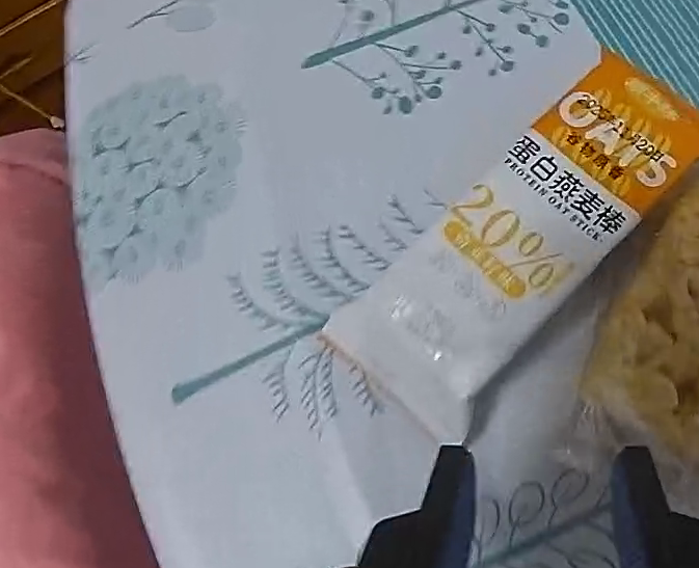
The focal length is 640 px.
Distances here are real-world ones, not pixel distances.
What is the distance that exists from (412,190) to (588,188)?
0.204ft

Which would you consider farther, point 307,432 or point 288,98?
point 288,98

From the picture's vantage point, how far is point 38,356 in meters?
0.379

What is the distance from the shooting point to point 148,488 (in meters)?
0.194

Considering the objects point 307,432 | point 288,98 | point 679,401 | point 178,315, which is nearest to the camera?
point 679,401

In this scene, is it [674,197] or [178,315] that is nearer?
[674,197]

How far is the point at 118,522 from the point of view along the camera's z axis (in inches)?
14.52

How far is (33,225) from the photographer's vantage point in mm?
407

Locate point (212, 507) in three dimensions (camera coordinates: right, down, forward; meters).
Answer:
(-0.045, 0.067, 0.187)

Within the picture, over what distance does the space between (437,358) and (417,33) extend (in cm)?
13.0

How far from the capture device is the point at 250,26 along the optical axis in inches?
9.87

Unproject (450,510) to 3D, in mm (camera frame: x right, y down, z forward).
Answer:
(15, 35, 95)

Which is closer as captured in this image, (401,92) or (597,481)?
(597,481)

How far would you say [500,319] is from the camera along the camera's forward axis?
0.169 metres

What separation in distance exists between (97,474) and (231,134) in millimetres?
251

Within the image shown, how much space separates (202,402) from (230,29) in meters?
0.151

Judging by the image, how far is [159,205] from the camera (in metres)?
0.227

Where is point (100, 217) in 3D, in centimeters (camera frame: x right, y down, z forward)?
(-9.7, -2.5, 23.1)

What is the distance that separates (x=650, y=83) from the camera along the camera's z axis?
168 millimetres

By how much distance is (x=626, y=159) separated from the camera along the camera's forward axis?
165mm

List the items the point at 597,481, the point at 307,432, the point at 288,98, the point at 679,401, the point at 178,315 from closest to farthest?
the point at 679,401 < the point at 597,481 < the point at 307,432 < the point at 178,315 < the point at 288,98

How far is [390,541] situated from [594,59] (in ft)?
0.646

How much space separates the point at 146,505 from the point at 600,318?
0.500 feet
